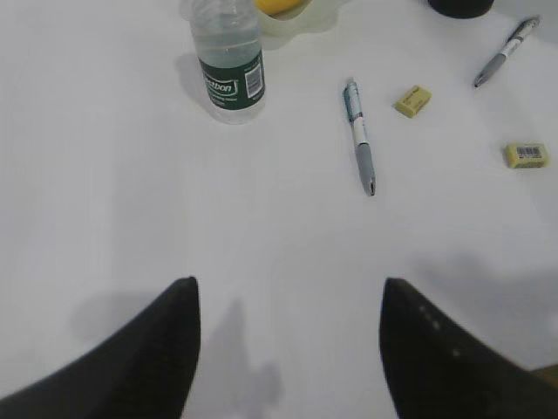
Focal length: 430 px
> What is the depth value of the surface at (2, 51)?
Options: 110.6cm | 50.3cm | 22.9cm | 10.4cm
50.3cm
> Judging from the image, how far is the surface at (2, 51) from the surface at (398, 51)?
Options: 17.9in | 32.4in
17.9in
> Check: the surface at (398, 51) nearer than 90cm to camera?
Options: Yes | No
Yes
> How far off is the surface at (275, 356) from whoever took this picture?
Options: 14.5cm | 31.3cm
31.3cm
